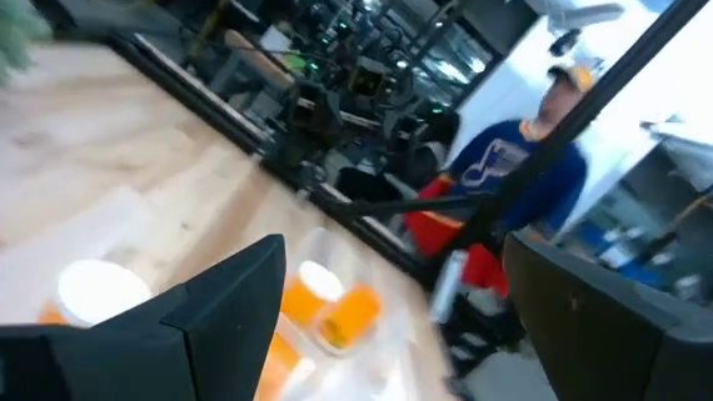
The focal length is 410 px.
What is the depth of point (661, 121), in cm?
368.1
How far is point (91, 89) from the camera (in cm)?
54.1
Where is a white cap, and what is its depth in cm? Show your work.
Pixel: (101, 290)
Edges: (59, 305), (132, 272)
Size in pixels = sqrt((132 - 59)^2 + (305 - 272)^2) = 80 px
Physical size ≈ 4.2 cm
Depth = focal length * physical size / size in pixels = 410 * 4.2 / 80 = 21.5 cm
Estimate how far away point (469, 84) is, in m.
3.905
